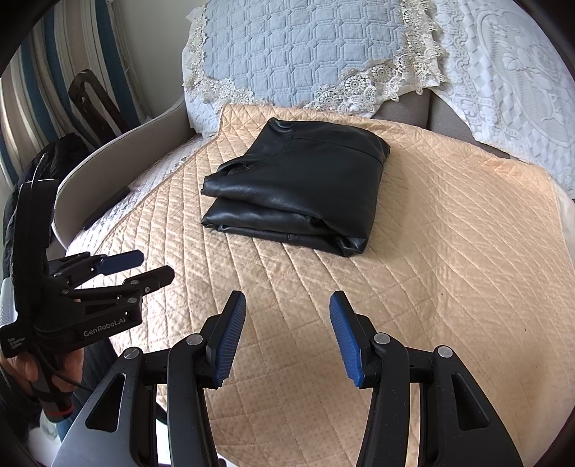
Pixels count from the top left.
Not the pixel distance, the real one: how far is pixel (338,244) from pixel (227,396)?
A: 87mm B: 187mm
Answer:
B: 187mm
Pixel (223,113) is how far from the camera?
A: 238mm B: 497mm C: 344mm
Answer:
B: 497mm
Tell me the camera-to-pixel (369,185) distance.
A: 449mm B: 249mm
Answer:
B: 249mm
